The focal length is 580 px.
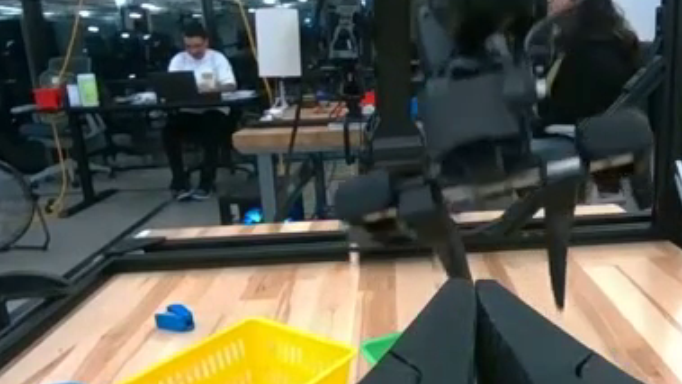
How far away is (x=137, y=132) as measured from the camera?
4.312 meters

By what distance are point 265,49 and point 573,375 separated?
212.9cm

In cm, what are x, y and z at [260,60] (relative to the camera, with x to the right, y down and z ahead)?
(-27.6, -46.1, 211.8)

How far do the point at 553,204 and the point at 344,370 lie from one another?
0.626 feet

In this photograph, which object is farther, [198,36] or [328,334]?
[198,36]

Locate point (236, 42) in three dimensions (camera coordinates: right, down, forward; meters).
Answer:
(-0.714, -1.047, 4.248)

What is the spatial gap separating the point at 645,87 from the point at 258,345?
1.773 feet

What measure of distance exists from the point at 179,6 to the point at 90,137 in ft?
3.560

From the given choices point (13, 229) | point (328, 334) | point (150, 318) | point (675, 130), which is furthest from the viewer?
point (13, 229)

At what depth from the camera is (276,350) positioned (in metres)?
0.471

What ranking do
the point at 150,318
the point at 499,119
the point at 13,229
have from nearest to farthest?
the point at 499,119 < the point at 150,318 < the point at 13,229

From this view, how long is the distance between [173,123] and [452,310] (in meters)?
3.947

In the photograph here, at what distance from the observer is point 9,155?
4.014m

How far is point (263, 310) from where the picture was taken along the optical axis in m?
0.630

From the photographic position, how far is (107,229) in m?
3.676

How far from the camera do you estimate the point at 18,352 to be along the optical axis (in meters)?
0.587

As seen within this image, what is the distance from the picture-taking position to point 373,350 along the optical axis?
416mm

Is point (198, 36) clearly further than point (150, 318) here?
Yes

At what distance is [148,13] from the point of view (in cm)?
426.2

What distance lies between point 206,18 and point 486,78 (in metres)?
4.219

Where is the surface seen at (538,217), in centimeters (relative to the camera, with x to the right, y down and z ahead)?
(27.5, 3.5, 78.1)

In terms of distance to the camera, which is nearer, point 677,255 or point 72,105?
point 677,255

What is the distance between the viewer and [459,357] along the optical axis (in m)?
0.071
